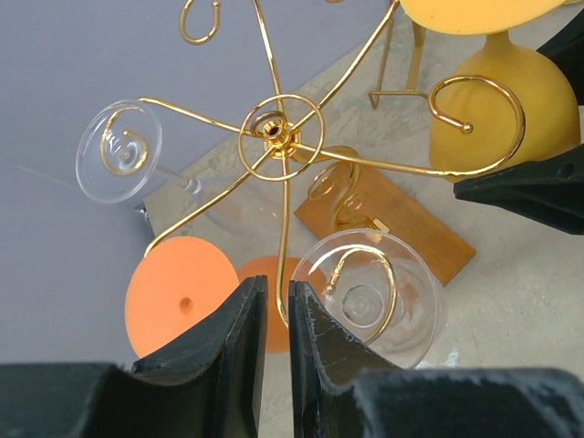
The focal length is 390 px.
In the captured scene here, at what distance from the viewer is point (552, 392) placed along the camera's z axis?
3.2cm

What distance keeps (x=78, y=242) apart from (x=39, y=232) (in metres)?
0.059

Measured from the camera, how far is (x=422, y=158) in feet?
1.742

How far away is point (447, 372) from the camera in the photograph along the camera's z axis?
33mm

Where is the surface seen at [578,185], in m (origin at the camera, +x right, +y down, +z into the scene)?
(0.161, -0.019, 0.217)

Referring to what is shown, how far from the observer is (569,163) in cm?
20.1

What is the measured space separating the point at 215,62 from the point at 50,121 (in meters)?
0.227

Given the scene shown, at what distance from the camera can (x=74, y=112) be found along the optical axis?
511mm

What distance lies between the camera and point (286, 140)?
0.239 meters

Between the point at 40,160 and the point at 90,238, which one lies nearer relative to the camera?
the point at 40,160

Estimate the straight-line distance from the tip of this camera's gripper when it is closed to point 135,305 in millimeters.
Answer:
115

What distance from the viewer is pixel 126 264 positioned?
2.058 ft

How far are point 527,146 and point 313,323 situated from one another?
0.186 m

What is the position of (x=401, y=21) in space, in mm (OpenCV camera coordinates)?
(167, -300, 593)

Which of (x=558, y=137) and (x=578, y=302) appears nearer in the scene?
(x=558, y=137)

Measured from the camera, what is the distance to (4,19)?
1.289 feet

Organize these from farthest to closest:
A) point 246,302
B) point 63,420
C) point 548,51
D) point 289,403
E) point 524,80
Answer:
point 289,403
point 548,51
point 524,80
point 246,302
point 63,420

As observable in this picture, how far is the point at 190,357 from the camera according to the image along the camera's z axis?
7.5 centimetres

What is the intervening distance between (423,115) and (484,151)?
344 mm

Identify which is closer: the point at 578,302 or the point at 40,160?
the point at 578,302

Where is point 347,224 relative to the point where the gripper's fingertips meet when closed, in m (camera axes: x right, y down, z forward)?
(0.080, -0.017, 0.386)

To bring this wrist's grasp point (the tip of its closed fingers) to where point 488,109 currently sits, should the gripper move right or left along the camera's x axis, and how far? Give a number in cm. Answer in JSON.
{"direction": "right", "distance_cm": 11.2}

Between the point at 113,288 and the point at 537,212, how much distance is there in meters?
0.536

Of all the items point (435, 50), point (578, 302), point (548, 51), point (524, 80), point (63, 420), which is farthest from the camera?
point (435, 50)

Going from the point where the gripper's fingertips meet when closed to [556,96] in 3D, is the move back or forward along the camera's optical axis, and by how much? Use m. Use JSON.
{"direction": "forward", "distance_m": 0.056}

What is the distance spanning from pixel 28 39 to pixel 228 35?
8.82 inches

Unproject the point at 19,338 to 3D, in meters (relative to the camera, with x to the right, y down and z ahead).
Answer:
(-0.282, 0.124, 0.405)
